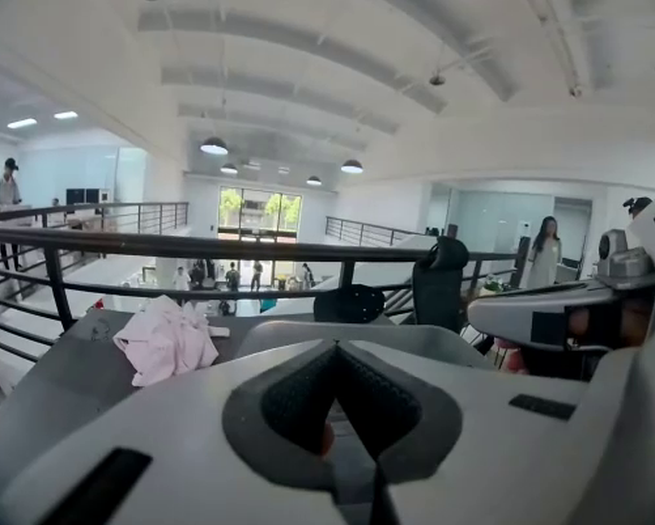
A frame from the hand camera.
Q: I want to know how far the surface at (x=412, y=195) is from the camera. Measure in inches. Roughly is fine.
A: Depth: 171in.
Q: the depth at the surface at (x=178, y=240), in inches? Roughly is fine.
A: 25in or so.
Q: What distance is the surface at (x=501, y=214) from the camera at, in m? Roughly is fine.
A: Close to 3.73m.
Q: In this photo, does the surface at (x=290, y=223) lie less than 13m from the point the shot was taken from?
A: yes
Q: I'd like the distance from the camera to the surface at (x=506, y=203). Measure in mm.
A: The surface at (x=506, y=203) sits about 3573mm away.
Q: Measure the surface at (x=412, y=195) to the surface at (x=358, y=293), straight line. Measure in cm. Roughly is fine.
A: Roughly 436cm.
